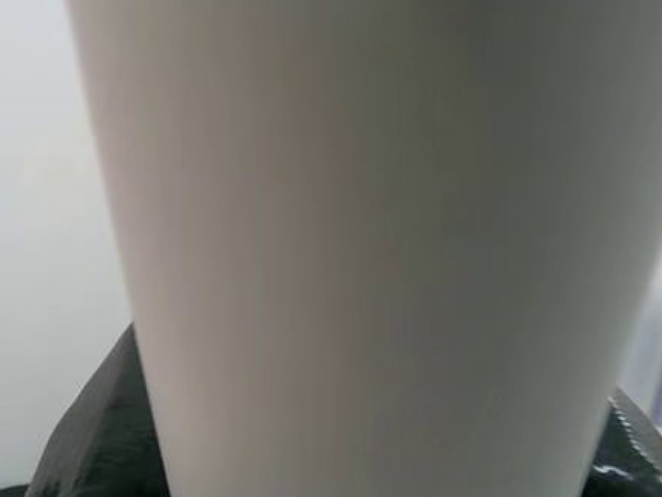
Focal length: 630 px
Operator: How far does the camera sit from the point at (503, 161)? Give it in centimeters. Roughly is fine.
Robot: I'd estimate 5 centimeters.
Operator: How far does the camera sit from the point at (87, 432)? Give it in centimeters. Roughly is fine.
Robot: I'd estimate 6 centimeters.
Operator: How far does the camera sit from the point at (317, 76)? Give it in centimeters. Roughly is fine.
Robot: I'd estimate 5 centimeters.
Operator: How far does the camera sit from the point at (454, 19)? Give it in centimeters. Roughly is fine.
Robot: I'd estimate 4 centimeters.
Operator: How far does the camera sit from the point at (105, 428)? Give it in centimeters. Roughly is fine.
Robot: I'd estimate 6 centimeters.
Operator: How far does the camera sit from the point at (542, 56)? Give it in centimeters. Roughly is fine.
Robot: I'd estimate 5 centimeters.
